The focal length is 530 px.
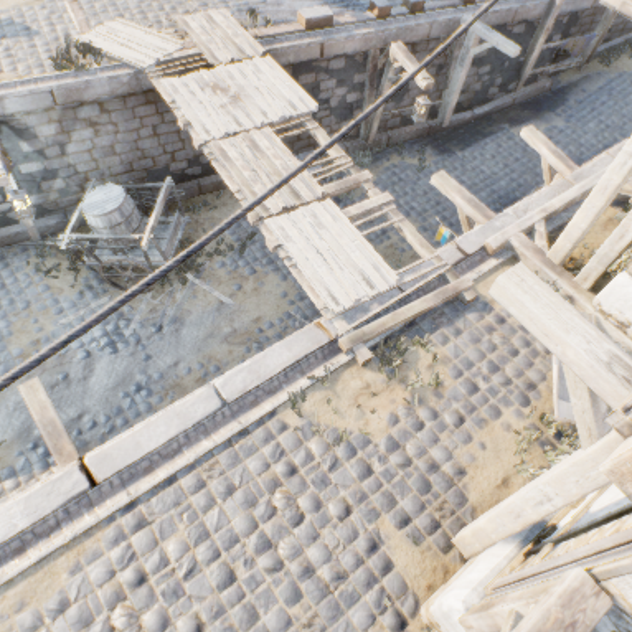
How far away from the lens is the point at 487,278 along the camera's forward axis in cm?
862

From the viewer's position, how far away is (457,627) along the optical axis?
507 centimetres

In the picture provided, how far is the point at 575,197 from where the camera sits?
9611 millimetres

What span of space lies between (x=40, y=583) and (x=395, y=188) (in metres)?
12.0

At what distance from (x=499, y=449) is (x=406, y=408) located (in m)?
1.29

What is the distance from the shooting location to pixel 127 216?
10661 mm

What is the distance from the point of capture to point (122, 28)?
11280 millimetres

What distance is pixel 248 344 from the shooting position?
1123 centimetres

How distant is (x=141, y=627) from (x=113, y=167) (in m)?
9.70

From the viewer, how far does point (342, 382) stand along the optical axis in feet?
23.9

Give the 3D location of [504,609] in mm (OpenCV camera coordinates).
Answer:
(1445, 2251, 4145)

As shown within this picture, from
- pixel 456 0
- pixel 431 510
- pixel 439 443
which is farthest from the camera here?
pixel 456 0

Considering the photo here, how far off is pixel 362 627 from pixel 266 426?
8.07 feet

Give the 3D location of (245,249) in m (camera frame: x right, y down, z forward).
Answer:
(-1.71, -1.60, 12.62)

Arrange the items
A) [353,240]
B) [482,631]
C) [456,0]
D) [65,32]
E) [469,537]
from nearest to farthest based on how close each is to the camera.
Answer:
[482,631] → [469,537] → [353,240] → [65,32] → [456,0]

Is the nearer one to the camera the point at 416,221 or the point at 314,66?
the point at 314,66

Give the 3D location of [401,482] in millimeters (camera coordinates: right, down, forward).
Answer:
(1060, 2053, 6614)

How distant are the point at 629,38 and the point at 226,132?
52.2 ft

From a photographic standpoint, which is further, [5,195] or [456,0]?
[456,0]

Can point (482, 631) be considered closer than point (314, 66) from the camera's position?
Yes

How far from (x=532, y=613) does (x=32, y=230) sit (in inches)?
477

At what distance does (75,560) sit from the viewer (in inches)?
227

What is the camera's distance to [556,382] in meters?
7.41
